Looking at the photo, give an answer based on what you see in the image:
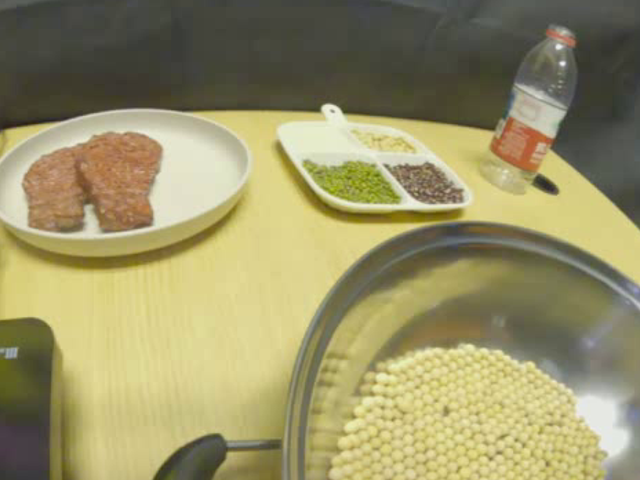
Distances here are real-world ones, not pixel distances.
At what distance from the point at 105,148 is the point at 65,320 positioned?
194 millimetres

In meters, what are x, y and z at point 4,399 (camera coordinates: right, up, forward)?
(-0.127, -0.071, 0.134)

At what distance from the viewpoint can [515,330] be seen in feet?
0.831

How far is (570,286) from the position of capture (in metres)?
0.241

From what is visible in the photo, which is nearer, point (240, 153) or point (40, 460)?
point (40, 460)

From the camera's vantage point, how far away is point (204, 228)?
0.971ft

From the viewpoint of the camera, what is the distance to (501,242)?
0.236m

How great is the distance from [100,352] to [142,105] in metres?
0.367

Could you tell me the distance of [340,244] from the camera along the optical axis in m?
0.333

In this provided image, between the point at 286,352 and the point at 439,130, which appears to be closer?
the point at 286,352

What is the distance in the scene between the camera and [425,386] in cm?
22.4

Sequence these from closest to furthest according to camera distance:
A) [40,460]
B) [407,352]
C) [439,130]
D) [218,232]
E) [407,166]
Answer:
1. [40,460]
2. [407,352]
3. [218,232]
4. [407,166]
5. [439,130]

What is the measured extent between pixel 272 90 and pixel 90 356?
0.417 meters

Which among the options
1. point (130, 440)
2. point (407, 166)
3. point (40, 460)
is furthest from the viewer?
point (407, 166)

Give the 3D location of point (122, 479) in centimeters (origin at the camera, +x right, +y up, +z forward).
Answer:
(-8.9, -12.7, 16.2)

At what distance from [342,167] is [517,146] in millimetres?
198

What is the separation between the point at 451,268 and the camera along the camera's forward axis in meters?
0.236

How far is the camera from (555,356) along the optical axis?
24.8 centimetres

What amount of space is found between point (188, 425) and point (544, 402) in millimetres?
213

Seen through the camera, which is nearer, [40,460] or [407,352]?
[40,460]

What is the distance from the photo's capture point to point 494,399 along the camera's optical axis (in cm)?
22.9

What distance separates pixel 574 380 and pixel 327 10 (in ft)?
1.506

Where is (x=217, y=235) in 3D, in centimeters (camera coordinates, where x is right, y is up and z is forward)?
(-7.5, 0.5, 32.0)
